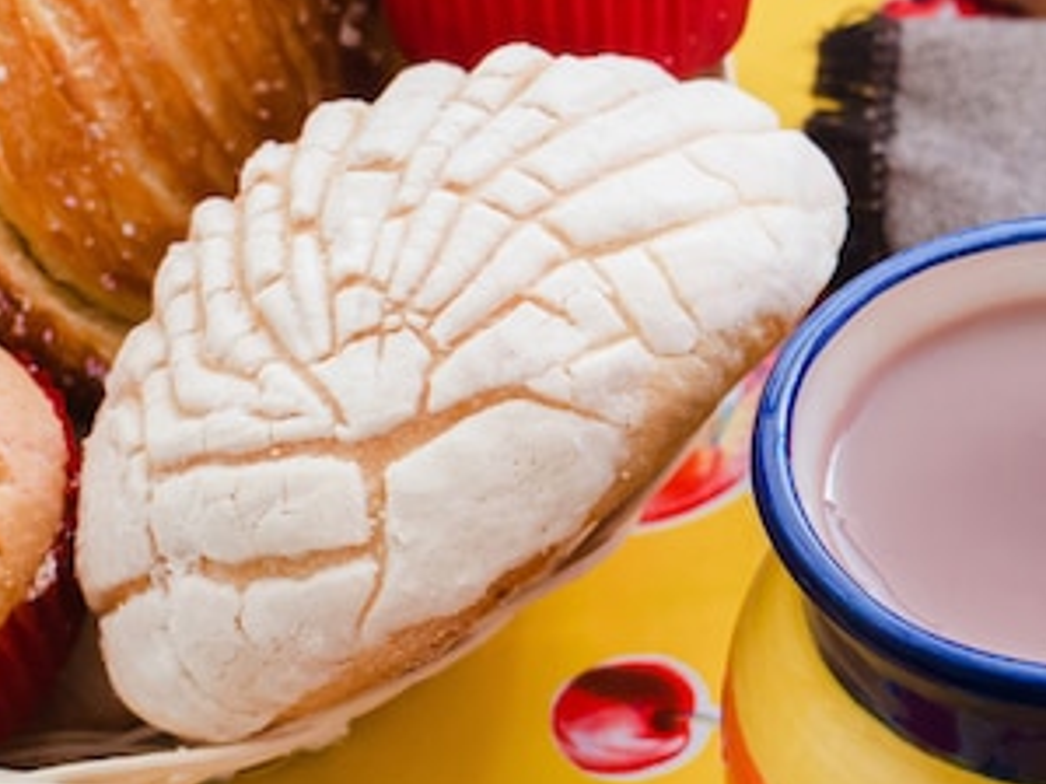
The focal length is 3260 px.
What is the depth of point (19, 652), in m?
0.464
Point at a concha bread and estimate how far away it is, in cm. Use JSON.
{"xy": [428, 369], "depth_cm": 43.9}
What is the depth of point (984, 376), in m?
0.436
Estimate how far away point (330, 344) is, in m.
0.444
